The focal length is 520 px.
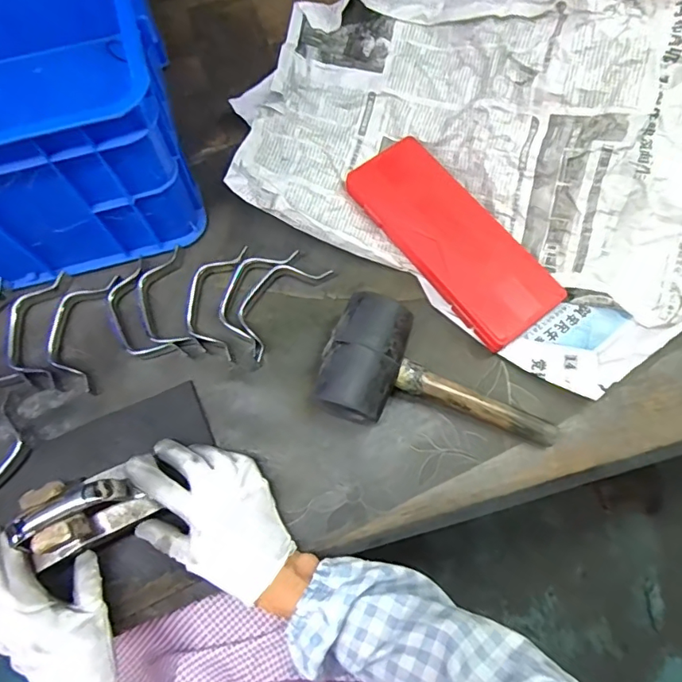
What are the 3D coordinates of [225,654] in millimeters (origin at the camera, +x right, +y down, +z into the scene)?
(-110, 297, 490)

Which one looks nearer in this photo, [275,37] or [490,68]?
[490,68]

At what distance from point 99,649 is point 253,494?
170 mm

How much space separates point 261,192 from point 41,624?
43.4 cm

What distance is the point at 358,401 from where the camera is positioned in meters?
0.461

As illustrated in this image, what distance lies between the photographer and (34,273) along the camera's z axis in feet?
1.792

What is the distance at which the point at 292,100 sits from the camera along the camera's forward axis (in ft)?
2.037

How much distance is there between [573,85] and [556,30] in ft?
0.198

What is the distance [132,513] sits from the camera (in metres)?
0.434

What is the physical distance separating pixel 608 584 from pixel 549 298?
99.3 centimetres

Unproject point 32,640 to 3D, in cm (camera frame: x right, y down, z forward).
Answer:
(-24.2, 23.5, 40.5)

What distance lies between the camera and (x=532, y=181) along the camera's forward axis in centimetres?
55.9

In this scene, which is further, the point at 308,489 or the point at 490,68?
the point at 490,68

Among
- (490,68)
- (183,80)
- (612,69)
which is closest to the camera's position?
(612,69)

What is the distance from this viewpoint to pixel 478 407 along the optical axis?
0.497 m

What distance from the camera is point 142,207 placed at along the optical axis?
20.82 inches

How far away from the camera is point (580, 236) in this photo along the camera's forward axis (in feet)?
1.800

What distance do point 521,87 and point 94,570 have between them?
0.618 metres

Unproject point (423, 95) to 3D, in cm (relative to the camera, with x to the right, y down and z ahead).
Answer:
(9.6, -28.7, 60.6)

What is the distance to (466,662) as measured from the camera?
1.216 feet

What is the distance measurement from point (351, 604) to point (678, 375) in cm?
40.8

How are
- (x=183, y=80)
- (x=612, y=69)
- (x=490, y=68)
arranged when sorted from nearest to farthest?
(x=612, y=69) → (x=490, y=68) → (x=183, y=80)
